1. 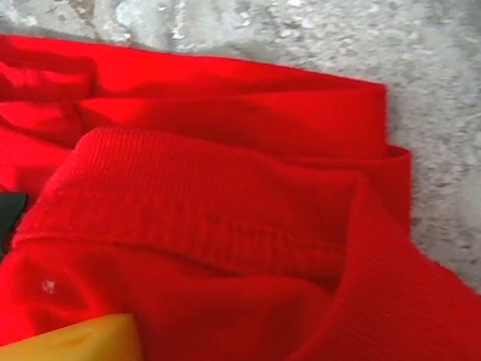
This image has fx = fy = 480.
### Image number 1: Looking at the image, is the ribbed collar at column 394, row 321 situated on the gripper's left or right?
right

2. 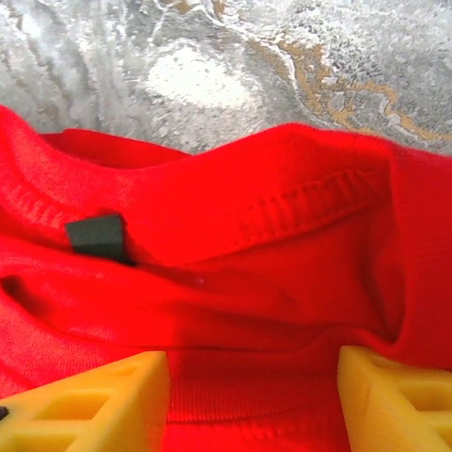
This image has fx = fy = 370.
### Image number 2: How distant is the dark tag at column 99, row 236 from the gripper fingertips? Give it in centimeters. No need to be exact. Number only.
6

